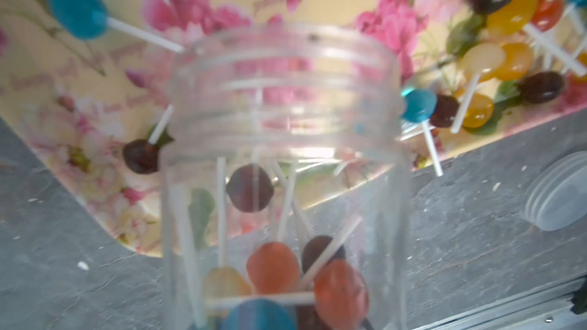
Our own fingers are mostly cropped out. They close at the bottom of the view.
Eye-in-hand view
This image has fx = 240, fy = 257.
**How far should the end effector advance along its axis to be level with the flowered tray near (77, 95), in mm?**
29 millimetres.

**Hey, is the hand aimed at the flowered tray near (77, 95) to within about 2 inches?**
No.

